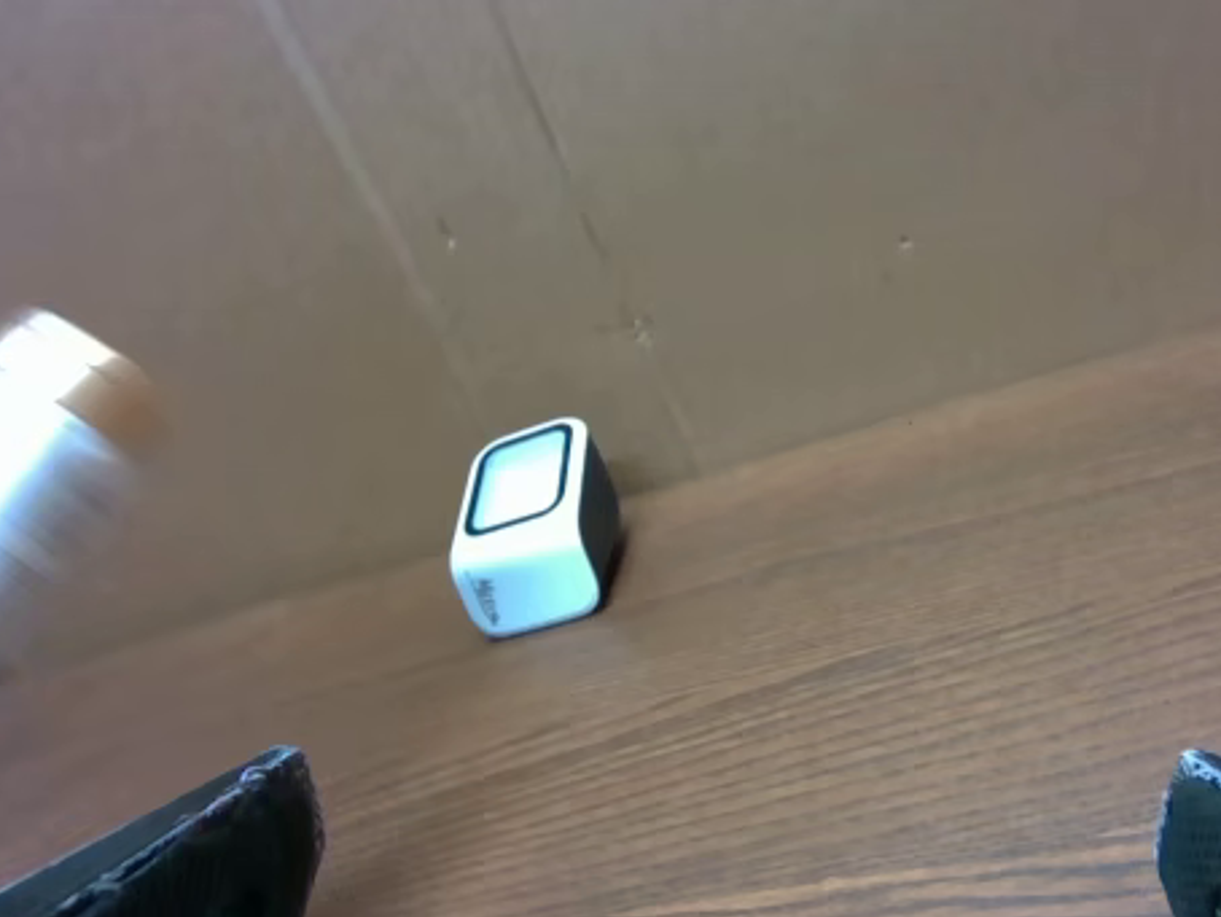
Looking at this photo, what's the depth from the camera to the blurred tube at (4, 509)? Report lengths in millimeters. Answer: 267 millimeters
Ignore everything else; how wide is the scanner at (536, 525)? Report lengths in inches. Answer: 4.4 inches
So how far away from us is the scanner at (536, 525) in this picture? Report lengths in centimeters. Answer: 52.6 centimeters
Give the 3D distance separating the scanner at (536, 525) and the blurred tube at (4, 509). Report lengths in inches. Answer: 11.1 inches
